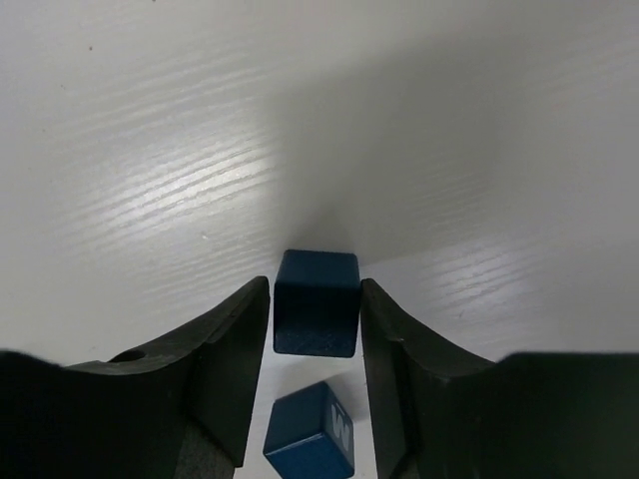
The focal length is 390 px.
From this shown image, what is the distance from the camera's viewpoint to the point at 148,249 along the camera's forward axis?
0.160 m

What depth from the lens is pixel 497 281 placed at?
0.161m

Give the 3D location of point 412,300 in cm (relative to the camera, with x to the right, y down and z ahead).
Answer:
(3.6, 2.7, 16.5)

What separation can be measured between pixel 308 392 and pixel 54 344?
0.391 ft

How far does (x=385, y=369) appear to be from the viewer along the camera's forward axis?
80 mm

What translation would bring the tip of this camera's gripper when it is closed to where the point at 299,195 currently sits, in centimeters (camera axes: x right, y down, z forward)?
(-0.5, -3.5, 0.1)

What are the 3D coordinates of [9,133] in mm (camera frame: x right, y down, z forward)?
(-119, -39, 144)

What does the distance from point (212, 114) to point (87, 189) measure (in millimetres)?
59

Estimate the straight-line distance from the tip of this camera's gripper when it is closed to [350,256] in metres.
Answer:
0.019

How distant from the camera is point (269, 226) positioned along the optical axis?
6.10 inches

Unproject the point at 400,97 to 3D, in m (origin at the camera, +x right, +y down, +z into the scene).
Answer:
(0.025, -0.049, 0.136)

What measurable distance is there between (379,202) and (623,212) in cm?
9.4

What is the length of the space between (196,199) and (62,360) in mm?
108

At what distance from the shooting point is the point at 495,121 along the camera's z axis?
0.138 m

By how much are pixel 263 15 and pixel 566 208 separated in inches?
5.13

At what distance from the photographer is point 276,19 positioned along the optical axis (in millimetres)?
128

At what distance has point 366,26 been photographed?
0.129 meters

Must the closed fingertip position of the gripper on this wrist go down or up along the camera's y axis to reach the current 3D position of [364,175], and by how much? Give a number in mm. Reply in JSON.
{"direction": "up", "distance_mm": 42}

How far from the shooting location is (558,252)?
156mm

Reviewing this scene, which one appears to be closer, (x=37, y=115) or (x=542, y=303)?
(x=37, y=115)

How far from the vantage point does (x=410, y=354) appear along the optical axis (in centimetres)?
7.6

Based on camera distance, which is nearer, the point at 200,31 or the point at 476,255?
the point at 200,31

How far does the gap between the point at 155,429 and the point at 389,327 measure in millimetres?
54

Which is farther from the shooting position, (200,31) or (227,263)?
(227,263)

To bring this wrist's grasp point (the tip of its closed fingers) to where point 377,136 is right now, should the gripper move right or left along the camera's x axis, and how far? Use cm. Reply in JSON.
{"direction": "right", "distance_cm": 2.4}
